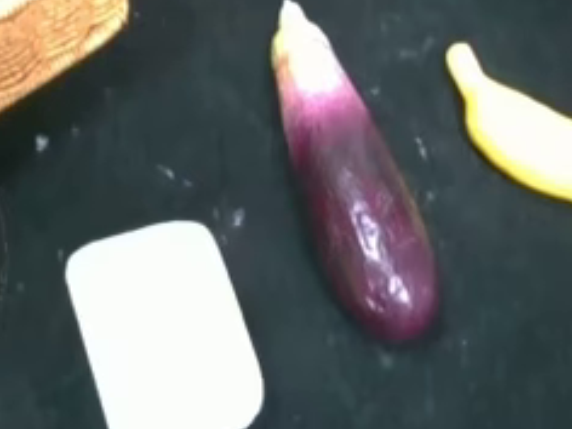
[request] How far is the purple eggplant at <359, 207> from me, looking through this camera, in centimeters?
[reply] About 32 centimeters.
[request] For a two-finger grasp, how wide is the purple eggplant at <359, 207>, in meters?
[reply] About 0.04 meters.
